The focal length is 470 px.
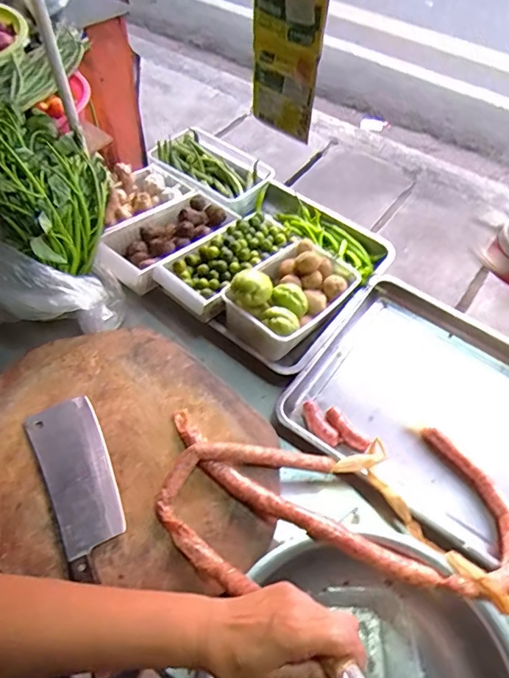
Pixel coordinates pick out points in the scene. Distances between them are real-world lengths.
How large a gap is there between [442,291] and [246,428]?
1547 mm

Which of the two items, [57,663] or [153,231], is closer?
[57,663]

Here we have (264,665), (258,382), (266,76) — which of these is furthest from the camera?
(258,382)

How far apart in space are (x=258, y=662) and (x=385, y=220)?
200.9 cm

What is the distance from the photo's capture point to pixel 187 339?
0.898m

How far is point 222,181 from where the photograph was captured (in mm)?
1038

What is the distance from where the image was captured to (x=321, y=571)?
2.096ft

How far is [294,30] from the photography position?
484mm

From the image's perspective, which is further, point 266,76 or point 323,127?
point 323,127

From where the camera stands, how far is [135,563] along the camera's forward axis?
60.2 cm

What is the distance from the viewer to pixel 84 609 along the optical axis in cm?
38.2

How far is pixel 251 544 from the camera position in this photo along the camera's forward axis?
627 millimetres

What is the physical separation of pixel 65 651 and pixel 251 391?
1.764 ft

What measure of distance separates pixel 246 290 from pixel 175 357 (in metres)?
0.159

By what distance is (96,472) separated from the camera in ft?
2.151

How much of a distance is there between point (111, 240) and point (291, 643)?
0.725m

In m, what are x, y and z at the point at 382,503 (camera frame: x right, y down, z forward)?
(0.198, 0.253, 0.724)

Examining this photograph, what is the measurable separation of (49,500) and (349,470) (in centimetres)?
42.2

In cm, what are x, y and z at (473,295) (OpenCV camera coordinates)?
(87.3, -17.2, 187.8)

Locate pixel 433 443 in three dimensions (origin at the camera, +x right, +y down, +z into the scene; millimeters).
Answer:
(302, 175, 793)

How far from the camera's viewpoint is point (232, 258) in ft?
2.830

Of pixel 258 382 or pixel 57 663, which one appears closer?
pixel 57 663

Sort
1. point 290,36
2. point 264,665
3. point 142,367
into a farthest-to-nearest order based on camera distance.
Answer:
point 142,367 > point 290,36 > point 264,665
